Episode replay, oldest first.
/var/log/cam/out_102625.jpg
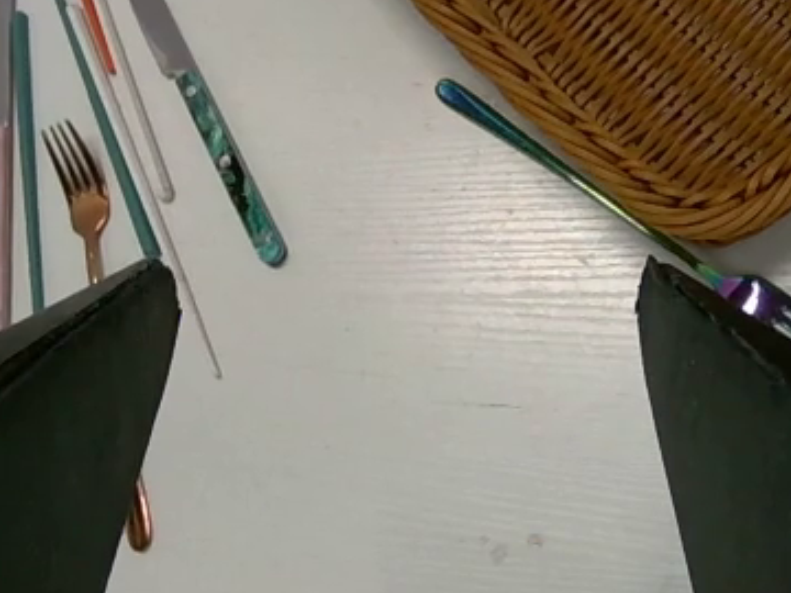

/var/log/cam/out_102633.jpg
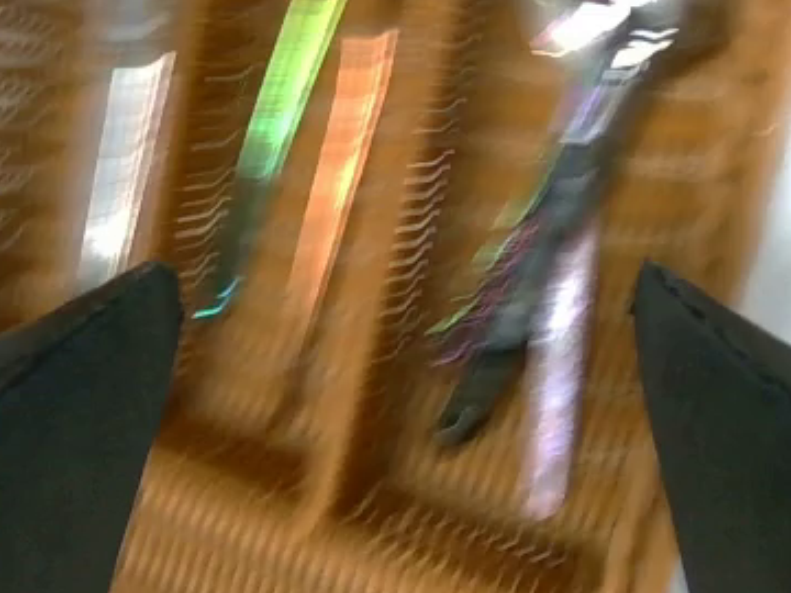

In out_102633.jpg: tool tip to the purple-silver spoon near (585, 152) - 14.6 cm
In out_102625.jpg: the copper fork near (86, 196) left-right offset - 17.9 cm left
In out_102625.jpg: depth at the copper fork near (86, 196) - 44.3 cm
